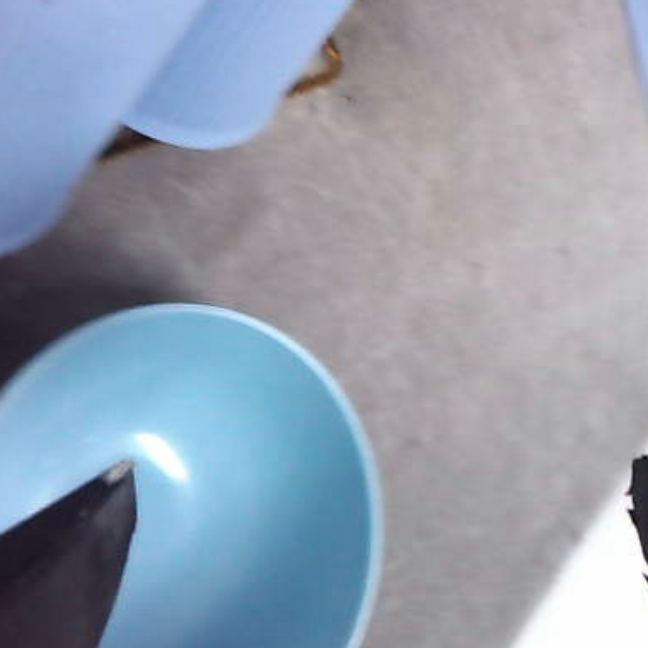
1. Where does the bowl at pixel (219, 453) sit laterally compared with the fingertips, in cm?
Left: 5.6 cm
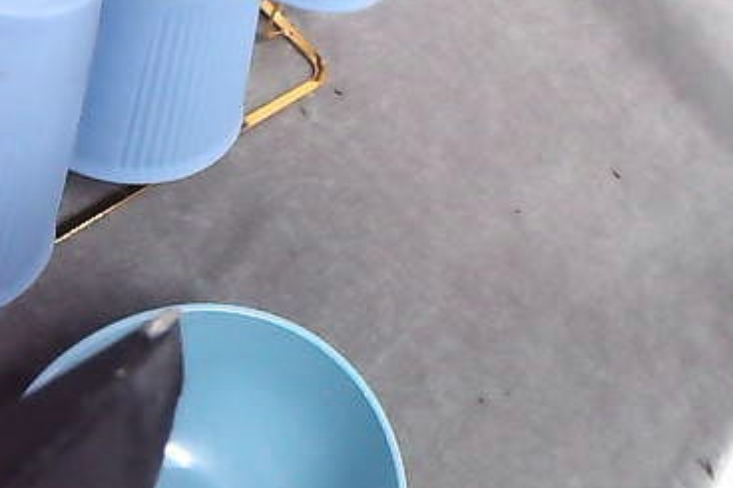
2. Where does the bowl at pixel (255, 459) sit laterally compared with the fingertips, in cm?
Left: 7.7 cm
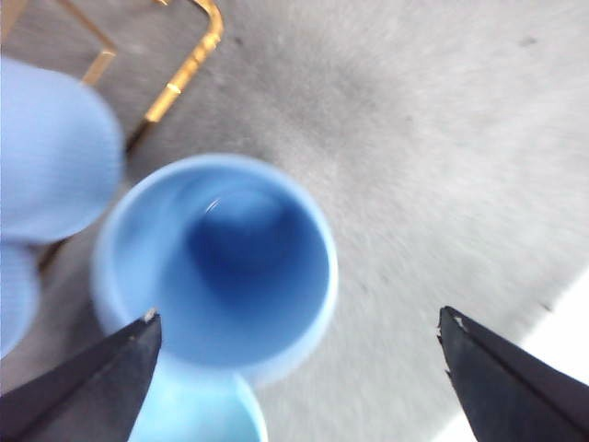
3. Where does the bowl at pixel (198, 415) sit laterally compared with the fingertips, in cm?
Left: 6.5 cm
